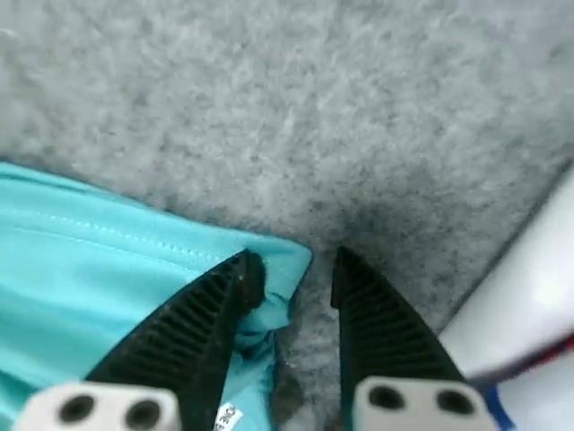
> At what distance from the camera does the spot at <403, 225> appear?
About 11.6 cm.
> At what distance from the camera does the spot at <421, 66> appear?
About 9.4 cm.
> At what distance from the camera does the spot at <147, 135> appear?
About 10.7 cm.
